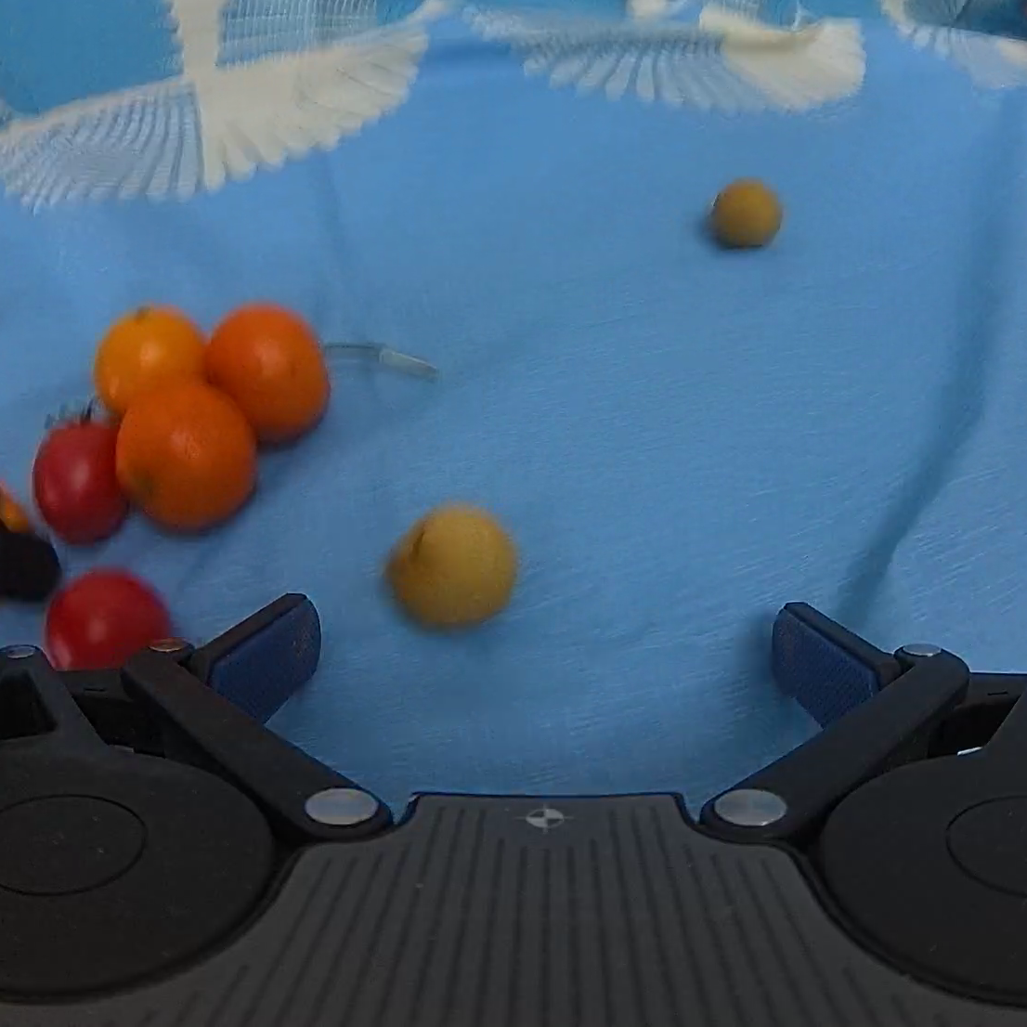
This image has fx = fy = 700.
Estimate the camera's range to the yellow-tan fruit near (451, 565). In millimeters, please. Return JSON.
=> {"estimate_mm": 135}
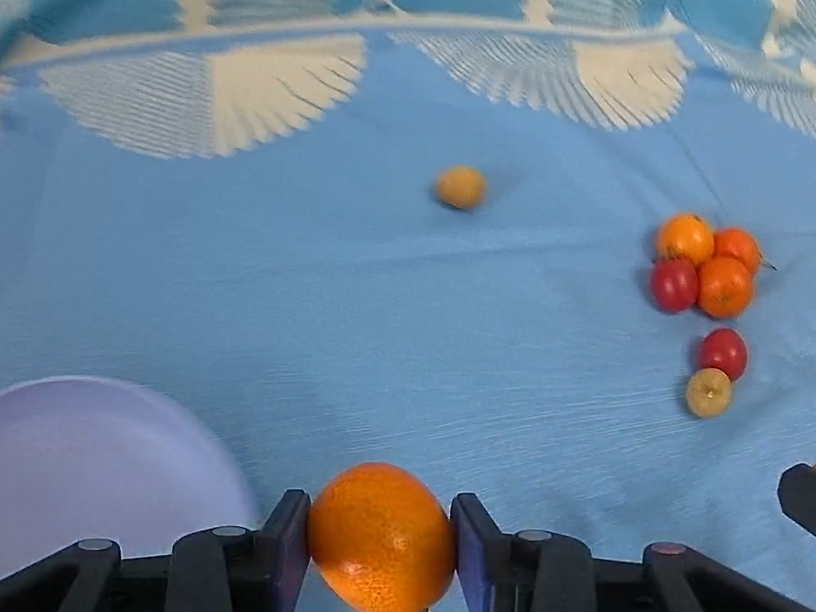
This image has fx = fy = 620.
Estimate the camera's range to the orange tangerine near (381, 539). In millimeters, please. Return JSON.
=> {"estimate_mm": 123}
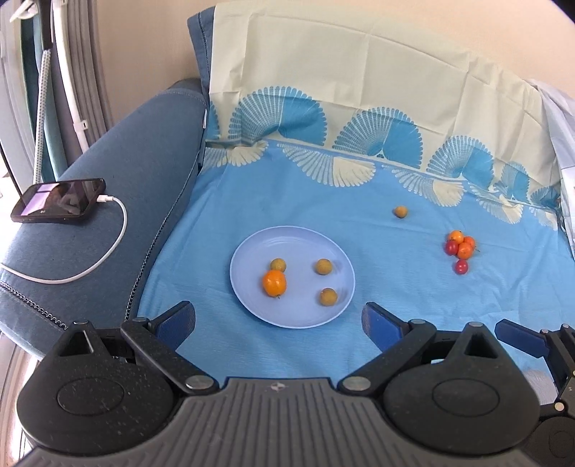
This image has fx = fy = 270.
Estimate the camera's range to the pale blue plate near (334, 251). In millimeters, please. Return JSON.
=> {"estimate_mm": 451}
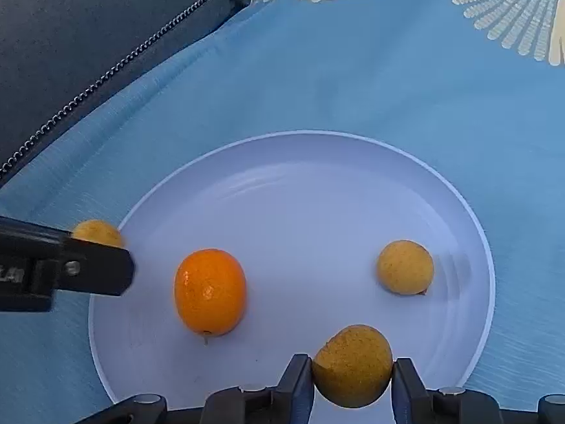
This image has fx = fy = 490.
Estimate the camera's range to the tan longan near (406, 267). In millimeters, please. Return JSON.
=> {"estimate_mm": 221}
